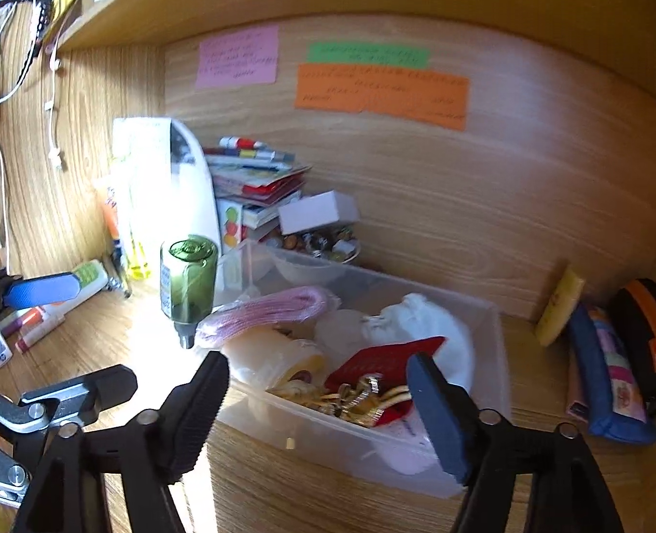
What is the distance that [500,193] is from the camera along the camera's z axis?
0.967 ft

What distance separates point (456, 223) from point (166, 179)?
320 millimetres

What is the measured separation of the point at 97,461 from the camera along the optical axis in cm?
4.9

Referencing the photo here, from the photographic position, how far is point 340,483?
16.7cm

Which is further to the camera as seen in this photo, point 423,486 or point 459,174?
point 459,174

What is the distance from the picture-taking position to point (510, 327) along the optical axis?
12.75 inches

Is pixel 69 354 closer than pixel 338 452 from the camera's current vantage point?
No

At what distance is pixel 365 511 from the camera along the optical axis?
0.148m

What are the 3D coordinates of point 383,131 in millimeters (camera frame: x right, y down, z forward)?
(66, -158, 320)

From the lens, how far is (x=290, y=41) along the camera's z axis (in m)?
0.299

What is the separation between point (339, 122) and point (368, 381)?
0.993 feet

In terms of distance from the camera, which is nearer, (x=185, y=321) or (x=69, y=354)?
(x=185, y=321)

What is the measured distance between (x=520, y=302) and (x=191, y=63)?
1.959 ft

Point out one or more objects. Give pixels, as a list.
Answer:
- red pouch (389, 359)
- clear bin (491, 338)

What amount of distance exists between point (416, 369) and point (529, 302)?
0.329 metres

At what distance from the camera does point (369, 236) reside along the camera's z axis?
385 millimetres

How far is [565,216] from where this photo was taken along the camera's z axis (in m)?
0.266

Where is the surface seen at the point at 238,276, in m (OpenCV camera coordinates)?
(-0.093, 0.010, 0.300)
